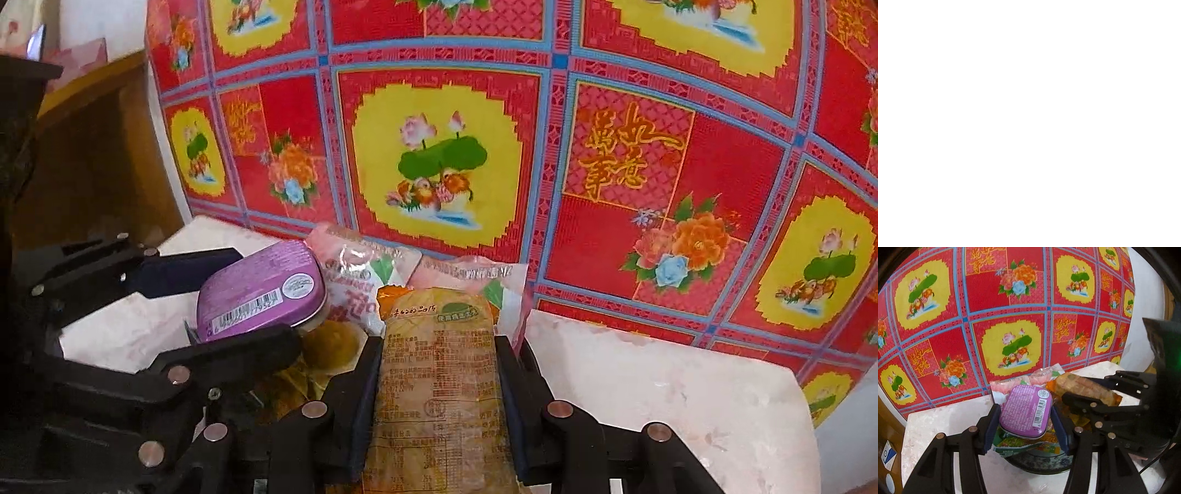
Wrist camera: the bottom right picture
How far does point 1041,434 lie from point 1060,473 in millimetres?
70

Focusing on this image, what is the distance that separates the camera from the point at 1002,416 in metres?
0.105

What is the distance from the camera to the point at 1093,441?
6.3 centimetres

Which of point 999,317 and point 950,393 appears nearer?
point 999,317

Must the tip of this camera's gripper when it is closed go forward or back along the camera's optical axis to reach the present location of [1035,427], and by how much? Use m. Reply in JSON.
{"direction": "back", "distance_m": 0.035}

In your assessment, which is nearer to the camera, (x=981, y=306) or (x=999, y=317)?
(x=981, y=306)

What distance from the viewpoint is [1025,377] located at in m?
0.202

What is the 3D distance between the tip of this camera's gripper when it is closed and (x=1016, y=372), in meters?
0.124

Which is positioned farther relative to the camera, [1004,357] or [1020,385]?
[1004,357]

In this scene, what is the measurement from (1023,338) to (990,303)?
0.088m

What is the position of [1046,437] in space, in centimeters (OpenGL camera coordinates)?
(2.6, -7.4, -12.6)

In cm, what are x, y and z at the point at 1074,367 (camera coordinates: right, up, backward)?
(13.8, 2.5, -30.3)

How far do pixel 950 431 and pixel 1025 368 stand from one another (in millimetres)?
197

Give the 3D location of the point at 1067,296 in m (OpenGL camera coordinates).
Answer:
(0.084, 0.157, -0.178)

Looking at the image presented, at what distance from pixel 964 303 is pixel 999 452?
0.201 meters

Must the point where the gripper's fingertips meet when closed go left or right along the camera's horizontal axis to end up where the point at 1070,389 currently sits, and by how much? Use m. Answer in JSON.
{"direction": "right", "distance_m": 0.059}

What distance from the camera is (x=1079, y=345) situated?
26.3cm

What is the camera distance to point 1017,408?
109 mm

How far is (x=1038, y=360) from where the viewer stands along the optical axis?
0.813 ft

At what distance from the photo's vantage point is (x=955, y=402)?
22.8 centimetres

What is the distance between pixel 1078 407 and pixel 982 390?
19.5cm

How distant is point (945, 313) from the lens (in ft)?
0.418

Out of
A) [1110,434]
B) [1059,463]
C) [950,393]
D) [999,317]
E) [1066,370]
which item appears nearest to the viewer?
[1110,434]

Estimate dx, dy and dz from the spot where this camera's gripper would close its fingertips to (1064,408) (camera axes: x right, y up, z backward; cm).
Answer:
(5.6, -1.1, -2.1)

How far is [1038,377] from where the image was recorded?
20.7 centimetres

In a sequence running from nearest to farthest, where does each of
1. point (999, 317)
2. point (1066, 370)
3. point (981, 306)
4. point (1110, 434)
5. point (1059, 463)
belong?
1. point (1110, 434)
2. point (1059, 463)
3. point (981, 306)
4. point (999, 317)
5. point (1066, 370)

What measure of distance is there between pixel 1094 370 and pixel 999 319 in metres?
0.270
